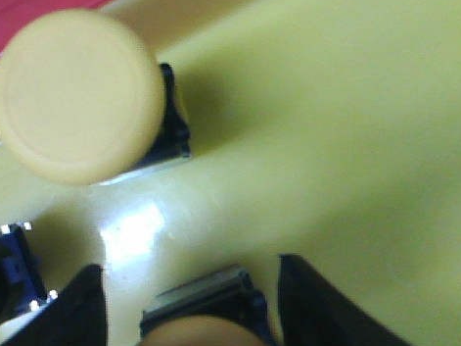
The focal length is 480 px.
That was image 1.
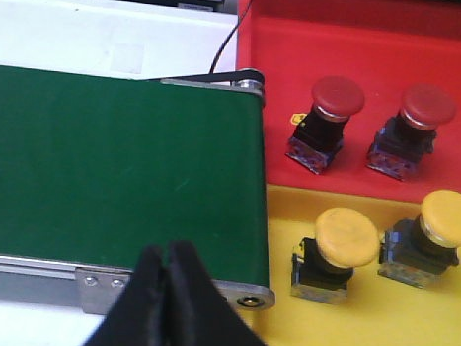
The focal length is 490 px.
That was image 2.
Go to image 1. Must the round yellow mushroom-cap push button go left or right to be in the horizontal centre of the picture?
right
